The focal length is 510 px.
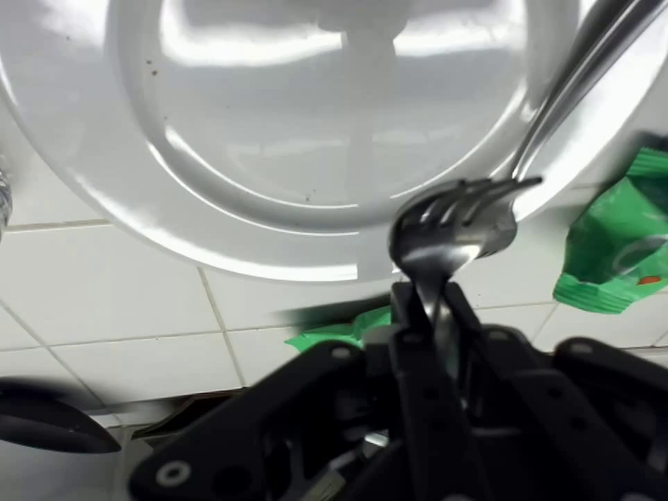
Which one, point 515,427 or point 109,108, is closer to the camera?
point 515,427

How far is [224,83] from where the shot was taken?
17.6 cm

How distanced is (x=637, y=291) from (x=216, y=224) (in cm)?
21.3

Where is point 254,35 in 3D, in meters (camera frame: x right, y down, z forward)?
(-0.026, -0.069, 0.164)

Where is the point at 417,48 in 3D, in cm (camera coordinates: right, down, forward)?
(2.8, -6.8, 17.3)

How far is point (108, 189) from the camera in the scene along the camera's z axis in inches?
7.58

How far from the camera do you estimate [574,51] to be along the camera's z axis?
0.569ft

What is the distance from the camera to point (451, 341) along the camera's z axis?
0.473ft

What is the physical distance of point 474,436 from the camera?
0.293ft

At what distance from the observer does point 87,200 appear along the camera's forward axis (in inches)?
7.62

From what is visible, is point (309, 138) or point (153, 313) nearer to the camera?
point (309, 138)

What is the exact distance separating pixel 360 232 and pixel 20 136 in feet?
0.468

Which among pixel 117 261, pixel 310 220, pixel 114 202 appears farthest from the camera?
pixel 117 261

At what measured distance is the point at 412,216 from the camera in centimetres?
14.2

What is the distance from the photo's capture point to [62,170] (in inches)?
7.15

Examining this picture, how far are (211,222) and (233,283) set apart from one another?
8.1cm

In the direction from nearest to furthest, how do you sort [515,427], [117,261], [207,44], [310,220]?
[515,427], [207,44], [310,220], [117,261]

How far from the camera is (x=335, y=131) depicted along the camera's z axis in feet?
0.647

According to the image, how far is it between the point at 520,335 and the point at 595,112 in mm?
104

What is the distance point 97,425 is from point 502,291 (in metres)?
0.300

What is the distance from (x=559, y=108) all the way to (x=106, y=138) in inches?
6.40

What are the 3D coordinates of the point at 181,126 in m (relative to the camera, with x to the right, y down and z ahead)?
(-0.056, -0.045, 0.186)
